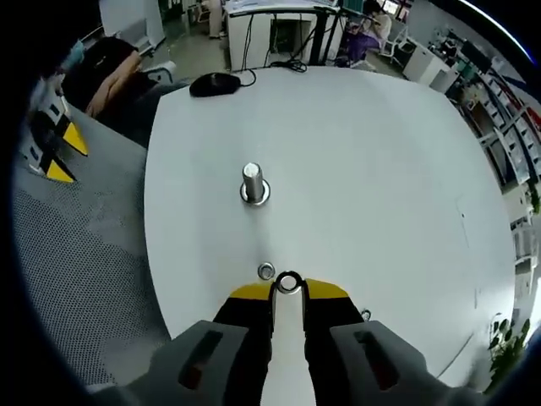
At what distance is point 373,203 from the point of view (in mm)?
240

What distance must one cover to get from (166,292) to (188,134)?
9.87 inches

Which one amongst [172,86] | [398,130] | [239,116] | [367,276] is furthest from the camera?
[172,86]

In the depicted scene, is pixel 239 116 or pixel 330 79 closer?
pixel 239 116

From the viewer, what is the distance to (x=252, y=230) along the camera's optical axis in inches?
8.43

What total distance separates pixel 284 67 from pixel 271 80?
8.3 centimetres

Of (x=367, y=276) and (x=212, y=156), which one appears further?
(x=212, y=156)

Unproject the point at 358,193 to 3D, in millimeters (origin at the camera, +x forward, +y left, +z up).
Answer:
(244, -112, 15)

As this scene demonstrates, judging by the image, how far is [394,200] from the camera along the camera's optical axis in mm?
245

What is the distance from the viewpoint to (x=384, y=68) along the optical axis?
2085mm

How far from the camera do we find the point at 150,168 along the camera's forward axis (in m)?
0.235

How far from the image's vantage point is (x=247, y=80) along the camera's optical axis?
325 mm

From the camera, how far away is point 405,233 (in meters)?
0.227

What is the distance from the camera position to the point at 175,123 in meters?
0.271

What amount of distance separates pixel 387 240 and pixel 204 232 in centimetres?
25.0

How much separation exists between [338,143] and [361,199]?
10.0 centimetres

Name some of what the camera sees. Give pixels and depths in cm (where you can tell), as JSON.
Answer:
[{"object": "mouse", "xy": [215, 83], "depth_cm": 28.5}, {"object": "larger stud", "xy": [254, 184], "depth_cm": 18.2}, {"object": "small threaded stud", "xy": [265, 271], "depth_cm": 19.7}, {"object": "washer", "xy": [288, 282]}, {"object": "white table", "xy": [363, 169], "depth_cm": 25.9}]

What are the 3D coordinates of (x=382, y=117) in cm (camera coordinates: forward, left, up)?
(31.6, -22.2, 19.0)
